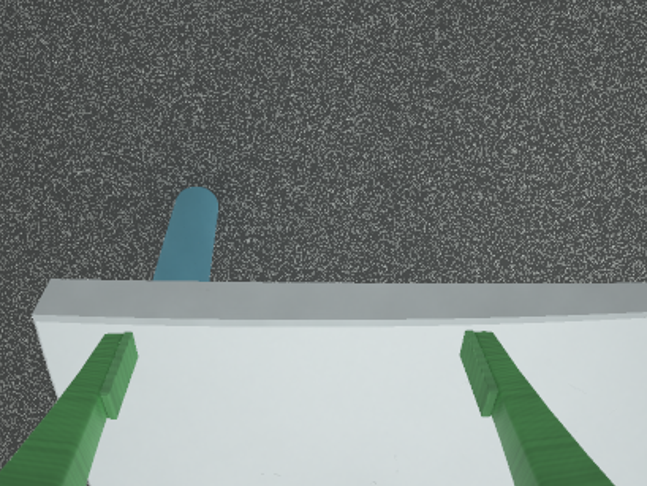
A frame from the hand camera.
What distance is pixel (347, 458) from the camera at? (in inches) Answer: Around 9.8in
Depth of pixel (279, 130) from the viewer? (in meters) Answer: Around 0.995m
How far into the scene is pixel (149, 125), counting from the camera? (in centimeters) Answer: Around 95.6cm
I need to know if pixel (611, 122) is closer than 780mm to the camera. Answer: No
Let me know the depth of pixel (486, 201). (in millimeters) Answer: Around 1127mm
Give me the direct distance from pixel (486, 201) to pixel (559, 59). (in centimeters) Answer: Around 35.2cm
